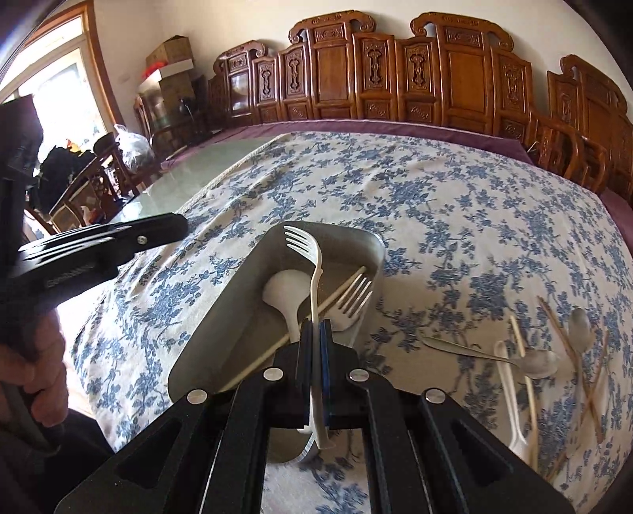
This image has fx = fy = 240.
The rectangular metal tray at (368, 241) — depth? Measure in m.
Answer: 0.226
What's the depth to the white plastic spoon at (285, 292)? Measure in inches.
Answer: 9.2
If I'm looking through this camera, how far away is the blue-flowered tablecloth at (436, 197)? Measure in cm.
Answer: 33.6
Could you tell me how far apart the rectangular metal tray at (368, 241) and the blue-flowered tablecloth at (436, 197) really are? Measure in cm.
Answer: 19.5
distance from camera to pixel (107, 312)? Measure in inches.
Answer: 11.5
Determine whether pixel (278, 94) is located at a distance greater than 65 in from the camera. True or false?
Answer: false
